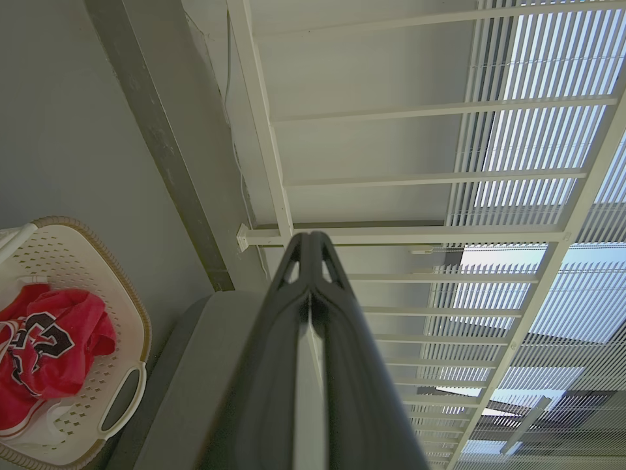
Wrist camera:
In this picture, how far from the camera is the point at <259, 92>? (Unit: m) I'd say 0.725 m.
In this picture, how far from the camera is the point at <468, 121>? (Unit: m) I'd say 0.891 m.
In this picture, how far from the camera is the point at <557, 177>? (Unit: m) I'd say 0.865 m.
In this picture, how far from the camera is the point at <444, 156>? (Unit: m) I'd say 1.042 m.
